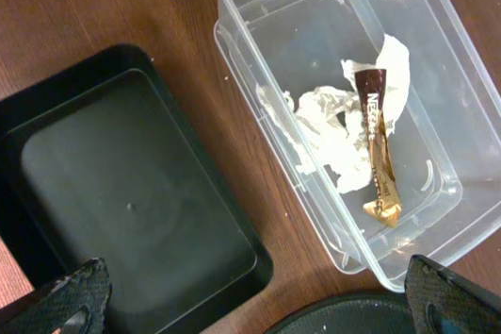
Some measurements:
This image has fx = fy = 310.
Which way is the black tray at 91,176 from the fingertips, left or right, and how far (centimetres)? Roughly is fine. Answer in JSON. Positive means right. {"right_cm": -17}
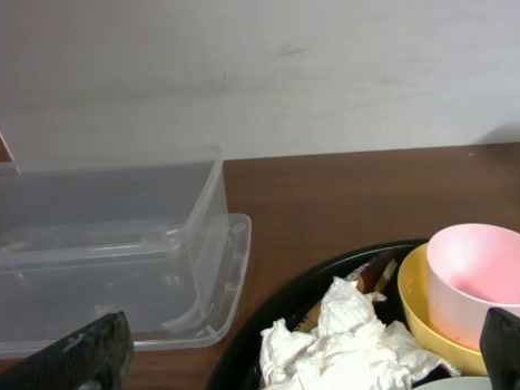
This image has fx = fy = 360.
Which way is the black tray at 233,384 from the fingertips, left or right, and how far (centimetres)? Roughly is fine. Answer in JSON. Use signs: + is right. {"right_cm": -5}
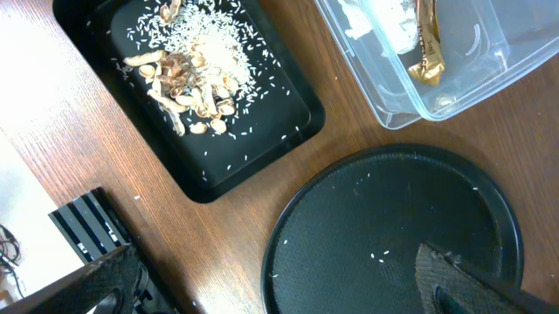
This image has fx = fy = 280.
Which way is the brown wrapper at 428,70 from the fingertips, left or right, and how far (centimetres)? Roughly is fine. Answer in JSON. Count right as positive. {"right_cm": 18}
